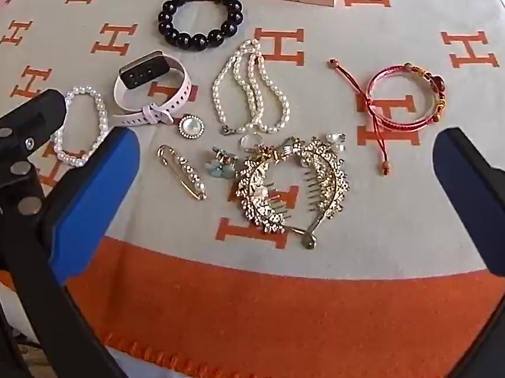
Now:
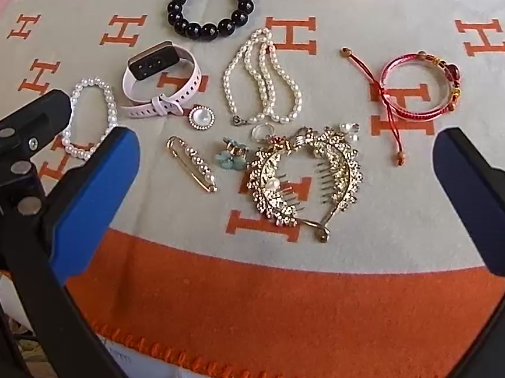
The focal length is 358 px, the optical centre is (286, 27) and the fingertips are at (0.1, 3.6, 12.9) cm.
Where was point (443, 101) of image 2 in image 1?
[428, 112]
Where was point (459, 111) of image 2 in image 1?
[443, 122]
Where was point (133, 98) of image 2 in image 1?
[124, 107]
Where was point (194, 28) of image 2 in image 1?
[184, 38]
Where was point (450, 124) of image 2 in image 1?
[446, 127]
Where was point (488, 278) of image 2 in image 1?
[473, 283]
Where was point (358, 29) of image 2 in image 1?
[345, 41]
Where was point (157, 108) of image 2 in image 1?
[147, 116]
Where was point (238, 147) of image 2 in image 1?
[227, 155]
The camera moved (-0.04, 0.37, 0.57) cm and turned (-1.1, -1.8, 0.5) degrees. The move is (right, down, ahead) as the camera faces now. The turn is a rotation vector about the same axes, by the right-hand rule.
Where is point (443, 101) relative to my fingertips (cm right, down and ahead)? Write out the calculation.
In image 1: (428, 112)
Lens distortion: too large to triangulate
Depth by eye ≈ 24.5 cm
Right of the camera ≈ 11.7 cm
Down from the camera ≈ 5.5 cm
From the fingertips = (right, down, depth) - fingertips = (11.7, 5.5, 24.5) - (0.1, 3.6, 12.9) = (11.6, 1.9, 11.6) cm
Between the fingers? no
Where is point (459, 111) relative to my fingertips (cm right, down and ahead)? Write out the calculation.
In image 1: (443, 122)
Lens distortion: too large to triangulate
Depth by eye ≈ 23.7 cm
Right of the camera ≈ 12.8 cm
Down from the camera ≈ 6.2 cm
From the fingertips = (right, down, depth) - fingertips = (12.8, 6.2, 23.7) - (0.1, 3.6, 12.9) = (12.7, 2.6, 10.8) cm
Between the fingers? no
